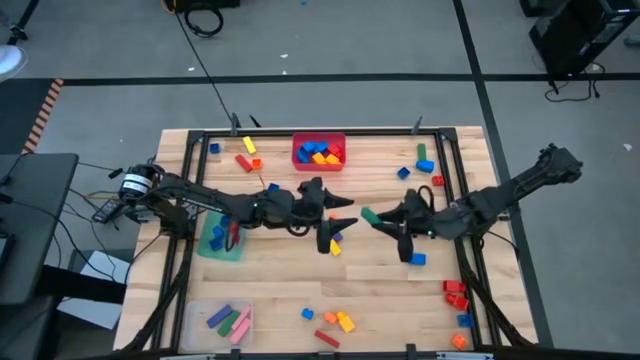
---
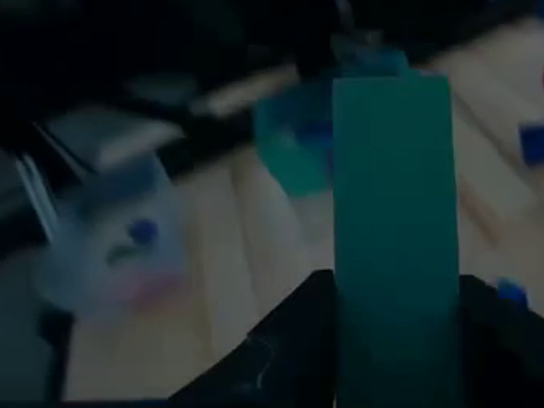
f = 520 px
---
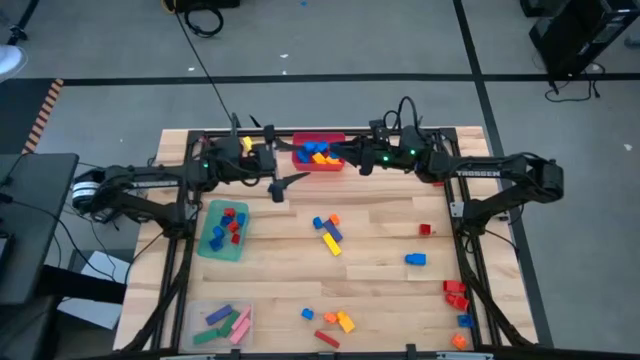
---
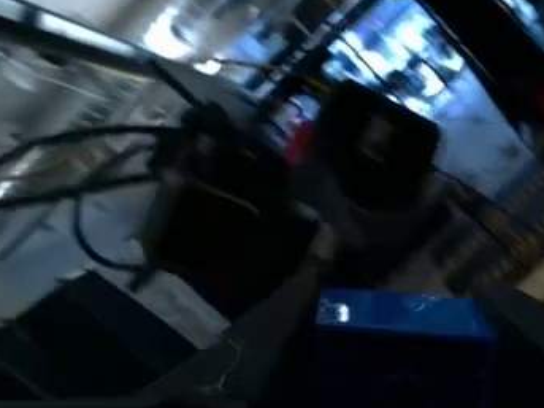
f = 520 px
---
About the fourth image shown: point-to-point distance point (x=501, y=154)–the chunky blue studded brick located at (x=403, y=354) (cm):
383
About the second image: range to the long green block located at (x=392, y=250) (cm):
9
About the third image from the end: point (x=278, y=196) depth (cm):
59
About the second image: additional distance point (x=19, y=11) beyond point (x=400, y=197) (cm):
8
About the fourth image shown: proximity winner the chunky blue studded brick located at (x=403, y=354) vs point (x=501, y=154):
chunky blue studded brick located at (x=403, y=354)
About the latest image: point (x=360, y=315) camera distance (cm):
8
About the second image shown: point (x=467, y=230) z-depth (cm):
44
